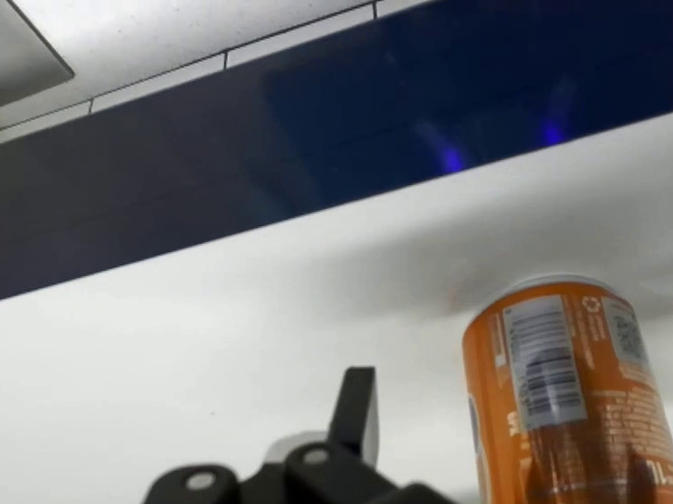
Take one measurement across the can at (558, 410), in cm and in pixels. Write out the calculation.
Physical size ≈ 5.4 cm
Opposite edges: (472, 422), (660, 398)
Size in pixels = √((660 - 472)² + (422 - 398)²) = 190 px
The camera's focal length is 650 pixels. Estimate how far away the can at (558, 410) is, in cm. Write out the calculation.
Distance from the camera = focal length · physical size / size in pixels = 650 · 5.4 / 190 = 18.5 cm
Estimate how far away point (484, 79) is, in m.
0.176
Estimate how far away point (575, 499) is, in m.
0.163
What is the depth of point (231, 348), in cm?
21.2
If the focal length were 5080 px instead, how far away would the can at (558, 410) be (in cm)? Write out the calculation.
Distance from the camera = focal length · physical size / size in pixels = 5080 · 5.4 / 190 = 144.4 cm
